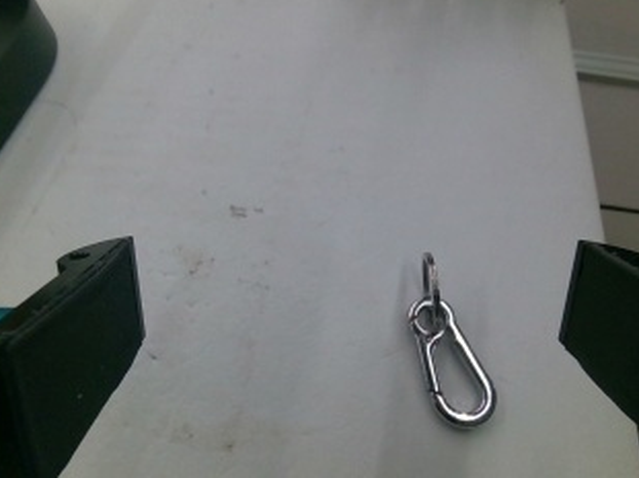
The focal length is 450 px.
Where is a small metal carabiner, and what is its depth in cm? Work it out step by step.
Pixel: (442, 327)
Edge pixels: (419, 354), (462, 334)
Size in the image = √((462 − 419)² + (354 − 334)²) = 47 px
Real size ≈ 1.9 cm
Distance from the camera = focal length × real size ÷ size in the image = 450 × 1.9 ÷ 47 = 18.2 cm
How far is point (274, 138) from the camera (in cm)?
23.2
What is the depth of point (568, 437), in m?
0.156
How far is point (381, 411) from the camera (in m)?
0.164
